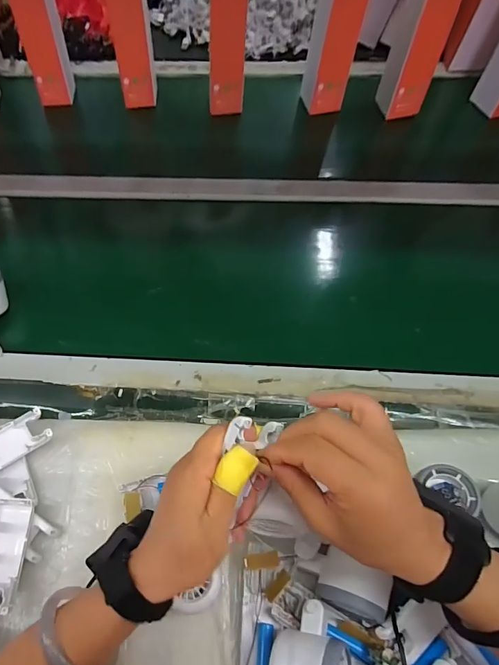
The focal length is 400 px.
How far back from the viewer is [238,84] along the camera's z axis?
78.8 centimetres

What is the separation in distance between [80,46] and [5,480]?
88.9cm

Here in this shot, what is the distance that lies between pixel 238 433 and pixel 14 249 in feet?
3.902

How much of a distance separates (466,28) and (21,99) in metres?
0.826

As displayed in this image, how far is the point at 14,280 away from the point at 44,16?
2.303 ft

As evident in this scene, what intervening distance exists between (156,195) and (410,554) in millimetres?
630

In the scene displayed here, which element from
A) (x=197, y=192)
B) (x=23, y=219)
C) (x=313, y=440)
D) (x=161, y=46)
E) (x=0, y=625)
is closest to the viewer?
(x=313, y=440)

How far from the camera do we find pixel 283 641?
295mm

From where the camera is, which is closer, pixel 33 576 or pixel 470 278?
pixel 33 576

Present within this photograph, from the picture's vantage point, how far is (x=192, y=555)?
0.748 ft

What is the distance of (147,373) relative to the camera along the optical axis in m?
0.485

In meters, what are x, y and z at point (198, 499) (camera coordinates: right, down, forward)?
(-0.034, 0.109, 0.238)

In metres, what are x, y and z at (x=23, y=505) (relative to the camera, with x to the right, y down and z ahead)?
(-0.228, 0.174, 0.346)

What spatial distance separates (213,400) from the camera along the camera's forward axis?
47.0cm

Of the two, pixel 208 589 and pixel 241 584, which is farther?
pixel 241 584

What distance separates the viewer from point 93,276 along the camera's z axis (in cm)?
131.9

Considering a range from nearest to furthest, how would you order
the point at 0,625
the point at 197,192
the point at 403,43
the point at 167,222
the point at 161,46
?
the point at 0,625 < the point at 197,192 < the point at 403,43 < the point at 161,46 < the point at 167,222

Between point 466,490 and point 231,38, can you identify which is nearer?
point 466,490

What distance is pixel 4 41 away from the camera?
0.904 m

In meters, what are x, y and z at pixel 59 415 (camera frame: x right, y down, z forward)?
(-0.226, 0.100, 0.436)

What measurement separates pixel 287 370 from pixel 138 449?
0.680ft

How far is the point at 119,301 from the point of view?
4.506ft

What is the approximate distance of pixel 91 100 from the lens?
0.837 metres
